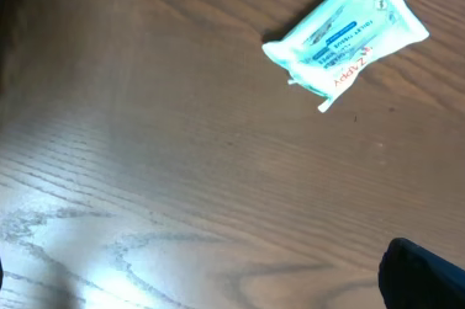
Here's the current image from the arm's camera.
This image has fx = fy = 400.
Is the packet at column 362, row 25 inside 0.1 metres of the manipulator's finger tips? No
